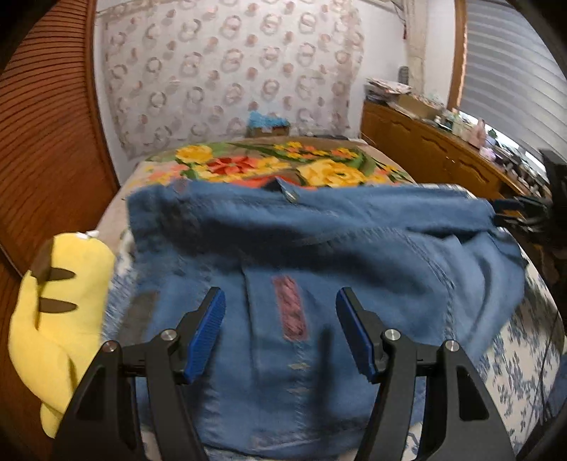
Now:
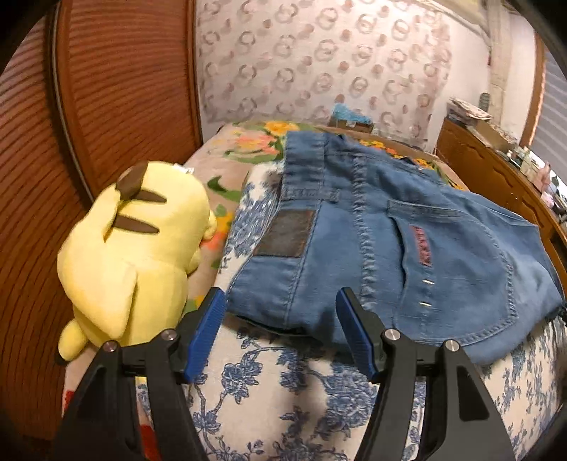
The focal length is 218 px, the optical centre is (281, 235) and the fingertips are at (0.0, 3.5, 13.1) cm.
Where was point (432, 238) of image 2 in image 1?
[311, 291]
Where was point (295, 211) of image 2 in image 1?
[144, 293]
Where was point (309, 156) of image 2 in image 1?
[147, 227]
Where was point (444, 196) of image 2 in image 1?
[332, 216]
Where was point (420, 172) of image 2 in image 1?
[286, 199]
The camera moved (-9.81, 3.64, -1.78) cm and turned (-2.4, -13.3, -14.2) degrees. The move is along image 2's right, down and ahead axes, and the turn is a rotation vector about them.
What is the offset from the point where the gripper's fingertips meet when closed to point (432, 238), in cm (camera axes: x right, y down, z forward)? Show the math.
In image 1: (311, 291)
Lens distortion: too large to triangulate
Depth ~ 17.8 cm
Right of the camera ~ 14.9 cm
Down from the camera ~ 0.3 cm
From the fingertips = (right, down, depth) - fingertips = (14.9, 0.3, 17.8) - (0.0, 3.5, 13.1) = (14.9, -3.2, 4.7) cm
Between the fingers? no
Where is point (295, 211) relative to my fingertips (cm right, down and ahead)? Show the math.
In image 1: (144, 293)
Lens distortion: too large to triangulate
Depth ~ 20.8 cm
Right of the camera = (x - centre x) * depth / focal length = (295 - 281) * 20.8 / 218 = 1.3 cm
Down from the camera = (y - centre y) * depth / focal length = (211 - 235) * 20.8 / 218 = -2.3 cm
From the fingertips = (right, down, depth) - fingertips = (1.3, -2.3, 20.8) - (0.0, 3.5, 13.1) = (1.3, -5.8, 7.7) cm
Between the fingers? no
